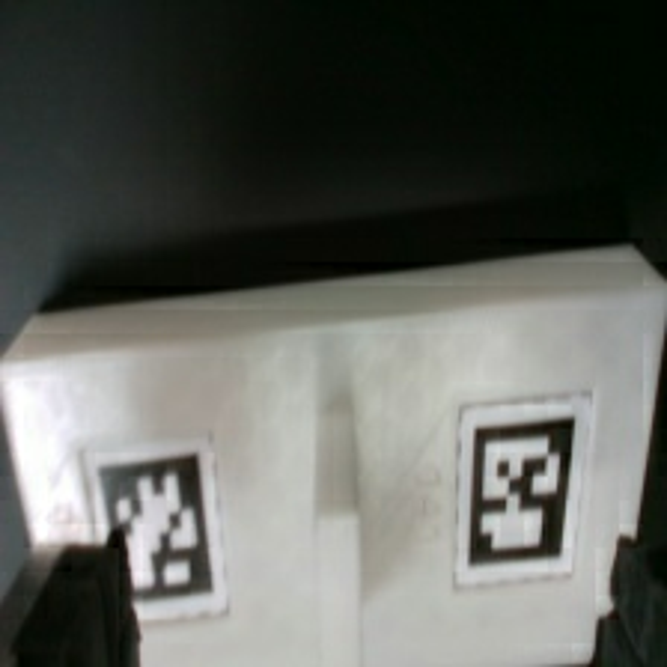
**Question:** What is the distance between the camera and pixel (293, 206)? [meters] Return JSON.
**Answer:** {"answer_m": 0.095}

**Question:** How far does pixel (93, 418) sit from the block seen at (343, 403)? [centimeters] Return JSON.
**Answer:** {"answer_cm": 4.8}

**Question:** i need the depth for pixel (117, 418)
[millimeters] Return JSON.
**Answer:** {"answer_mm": 91}

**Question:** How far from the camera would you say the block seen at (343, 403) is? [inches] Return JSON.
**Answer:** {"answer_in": 3.6}

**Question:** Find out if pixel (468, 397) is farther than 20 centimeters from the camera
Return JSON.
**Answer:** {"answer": false}

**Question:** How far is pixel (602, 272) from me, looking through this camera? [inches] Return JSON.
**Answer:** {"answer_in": 3.6}

